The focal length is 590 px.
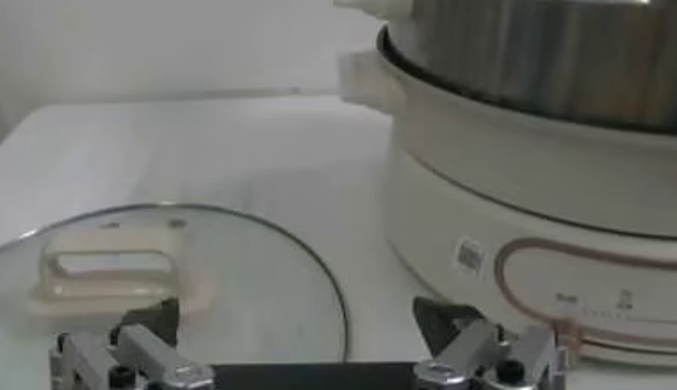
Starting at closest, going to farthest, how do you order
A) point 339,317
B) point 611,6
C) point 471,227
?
point 611,6 < point 471,227 < point 339,317

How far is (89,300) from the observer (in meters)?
0.349

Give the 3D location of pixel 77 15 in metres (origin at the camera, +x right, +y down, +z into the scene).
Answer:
(-0.317, -0.219, 0.673)

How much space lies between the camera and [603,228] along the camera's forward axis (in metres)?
0.305

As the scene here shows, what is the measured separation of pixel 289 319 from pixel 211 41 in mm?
443

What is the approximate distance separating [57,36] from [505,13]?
1.952 ft

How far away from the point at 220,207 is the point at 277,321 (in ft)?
0.474

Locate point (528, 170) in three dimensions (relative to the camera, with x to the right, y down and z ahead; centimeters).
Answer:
(9.3, -1.3, 30.8)

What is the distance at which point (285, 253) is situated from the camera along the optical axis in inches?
16.87

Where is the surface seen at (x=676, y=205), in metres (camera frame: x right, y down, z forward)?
(0.153, 0.005, 0.291)

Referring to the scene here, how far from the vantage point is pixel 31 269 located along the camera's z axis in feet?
1.357

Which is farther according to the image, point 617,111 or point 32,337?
point 32,337

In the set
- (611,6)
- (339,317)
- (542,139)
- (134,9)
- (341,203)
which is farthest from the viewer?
(134,9)

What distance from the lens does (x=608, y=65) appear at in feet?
0.883

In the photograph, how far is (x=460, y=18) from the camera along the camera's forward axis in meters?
0.301

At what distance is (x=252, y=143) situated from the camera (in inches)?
24.20

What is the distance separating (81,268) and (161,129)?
32.5 cm

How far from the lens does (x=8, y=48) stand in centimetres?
68.6

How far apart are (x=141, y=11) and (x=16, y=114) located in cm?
22.7

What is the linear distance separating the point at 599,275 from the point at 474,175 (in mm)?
78

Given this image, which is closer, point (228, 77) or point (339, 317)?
point (339, 317)

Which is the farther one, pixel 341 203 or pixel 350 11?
pixel 350 11

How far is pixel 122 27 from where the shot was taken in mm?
685
